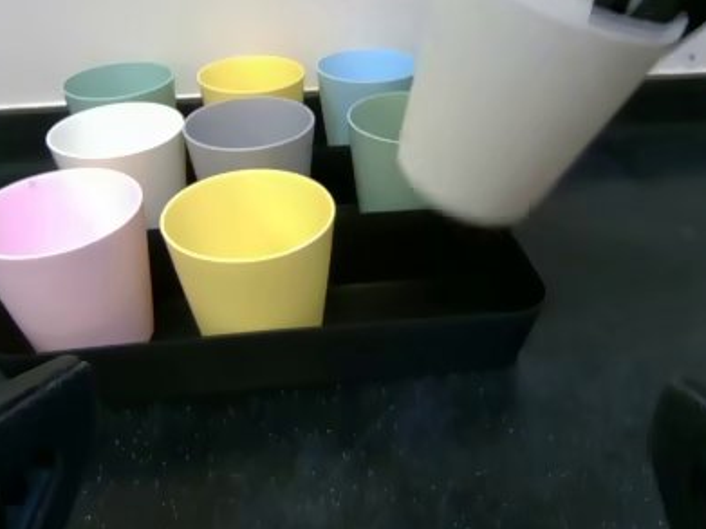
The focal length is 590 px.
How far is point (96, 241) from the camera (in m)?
0.239
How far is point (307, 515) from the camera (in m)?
0.230
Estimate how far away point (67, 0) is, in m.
0.424
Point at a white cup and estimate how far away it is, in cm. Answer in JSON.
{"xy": [533, 64], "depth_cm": 16.2}
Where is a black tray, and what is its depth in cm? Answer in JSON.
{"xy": [434, 280], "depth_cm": 34.6}
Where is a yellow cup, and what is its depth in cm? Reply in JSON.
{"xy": [244, 222], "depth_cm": 29.9}
